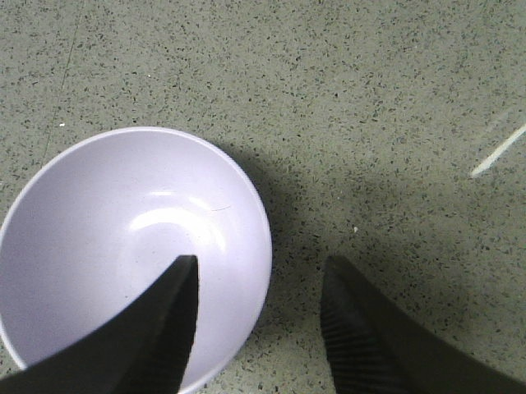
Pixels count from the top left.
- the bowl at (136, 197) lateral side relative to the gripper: left
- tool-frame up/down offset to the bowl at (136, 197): down by 2.4 centimetres
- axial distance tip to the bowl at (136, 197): 12.5 centimetres
